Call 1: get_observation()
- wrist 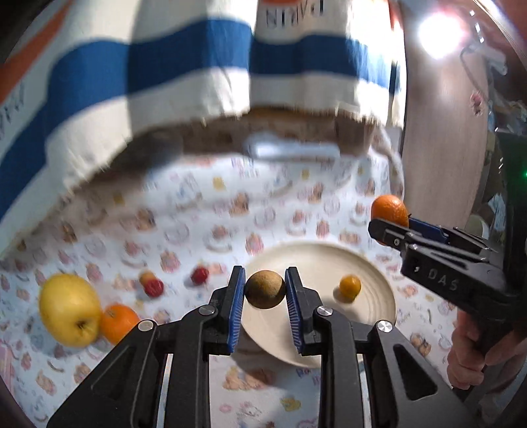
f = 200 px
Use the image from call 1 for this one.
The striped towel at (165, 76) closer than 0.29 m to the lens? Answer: yes
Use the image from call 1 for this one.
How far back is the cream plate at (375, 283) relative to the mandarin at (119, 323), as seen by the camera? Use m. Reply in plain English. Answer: The cream plate at (375, 283) sits 0.087 m further back.
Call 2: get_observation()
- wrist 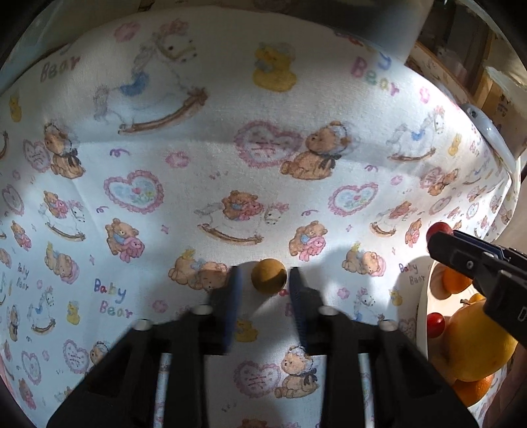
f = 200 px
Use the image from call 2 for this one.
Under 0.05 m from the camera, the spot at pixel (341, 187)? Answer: no
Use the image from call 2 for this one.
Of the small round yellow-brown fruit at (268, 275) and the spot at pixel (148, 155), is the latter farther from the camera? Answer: no
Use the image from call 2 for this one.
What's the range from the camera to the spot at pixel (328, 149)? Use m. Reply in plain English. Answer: 0.087 m.
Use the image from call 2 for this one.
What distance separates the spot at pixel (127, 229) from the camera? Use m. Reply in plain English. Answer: That's 0.109 m.
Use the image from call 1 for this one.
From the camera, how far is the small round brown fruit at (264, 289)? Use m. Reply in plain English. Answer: About 0.105 m.
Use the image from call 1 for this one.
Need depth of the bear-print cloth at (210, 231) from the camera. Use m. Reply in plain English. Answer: I'd estimate 0.280 m.
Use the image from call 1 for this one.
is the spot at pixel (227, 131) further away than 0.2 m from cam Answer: yes
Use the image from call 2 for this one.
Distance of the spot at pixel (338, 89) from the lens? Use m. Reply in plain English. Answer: It's about 0.062 m away.
